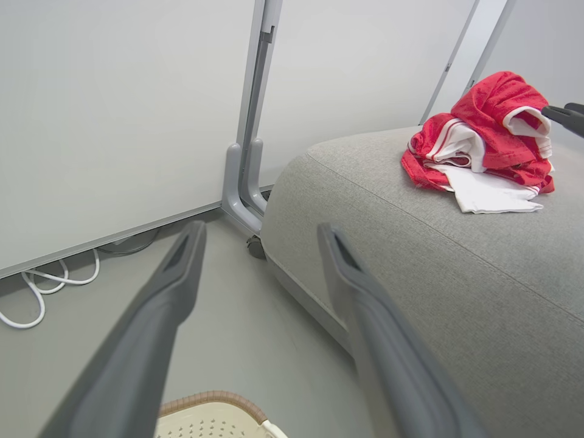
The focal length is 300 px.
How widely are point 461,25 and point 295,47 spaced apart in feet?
3.25

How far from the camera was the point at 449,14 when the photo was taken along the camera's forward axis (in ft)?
3.70

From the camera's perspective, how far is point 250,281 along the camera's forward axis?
0.70m

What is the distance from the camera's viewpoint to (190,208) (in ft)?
2.39

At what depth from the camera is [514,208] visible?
40.7cm

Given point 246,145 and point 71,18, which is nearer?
point 71,18

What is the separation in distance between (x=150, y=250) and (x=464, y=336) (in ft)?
2.13

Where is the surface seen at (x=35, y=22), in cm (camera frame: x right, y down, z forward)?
(-33.9, -26.1, 34.6)

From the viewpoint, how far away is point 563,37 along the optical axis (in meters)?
1.03

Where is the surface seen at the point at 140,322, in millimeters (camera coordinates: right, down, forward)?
(-34, 23, 65)

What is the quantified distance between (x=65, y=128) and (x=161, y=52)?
0.664 feet

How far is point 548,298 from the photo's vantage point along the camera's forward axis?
318 millimetres

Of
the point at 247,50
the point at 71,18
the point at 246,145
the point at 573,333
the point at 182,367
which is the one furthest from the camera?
the point at 246,145

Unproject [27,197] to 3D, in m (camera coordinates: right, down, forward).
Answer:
(-0.436, -0.035, 0.449)

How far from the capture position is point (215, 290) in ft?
2.14

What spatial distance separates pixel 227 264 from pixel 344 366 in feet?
1.12

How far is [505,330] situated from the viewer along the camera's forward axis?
33.0cm

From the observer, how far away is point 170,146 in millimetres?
595

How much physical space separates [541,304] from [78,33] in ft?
2.20

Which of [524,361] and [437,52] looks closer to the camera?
[524,361]

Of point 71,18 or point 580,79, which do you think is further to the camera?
point 580,79

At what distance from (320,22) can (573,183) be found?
0.63 meters

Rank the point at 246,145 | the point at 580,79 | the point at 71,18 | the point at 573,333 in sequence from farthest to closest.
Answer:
the point at 580,79 → the point at 246,145 → the point at 71,18 → the point at 573,333
